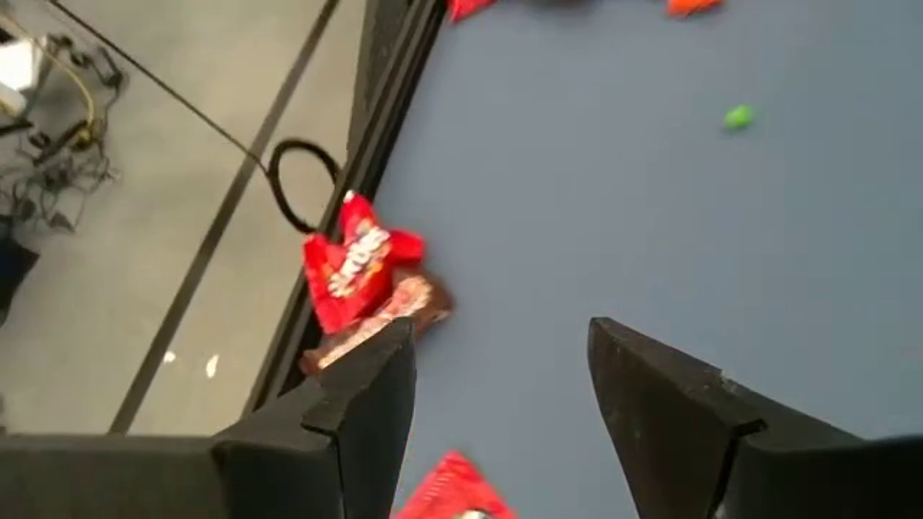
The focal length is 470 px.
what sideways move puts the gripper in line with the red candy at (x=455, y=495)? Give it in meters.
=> left 0.015
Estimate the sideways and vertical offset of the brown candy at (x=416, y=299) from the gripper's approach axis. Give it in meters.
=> left 0.037 and down 0.050
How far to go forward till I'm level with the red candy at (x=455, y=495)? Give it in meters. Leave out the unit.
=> 0.074
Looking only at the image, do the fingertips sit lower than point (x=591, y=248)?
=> yes
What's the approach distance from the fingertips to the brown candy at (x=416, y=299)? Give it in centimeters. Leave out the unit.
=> 13.6
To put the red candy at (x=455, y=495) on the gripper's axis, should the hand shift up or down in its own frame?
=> down
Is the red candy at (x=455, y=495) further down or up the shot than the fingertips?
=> down
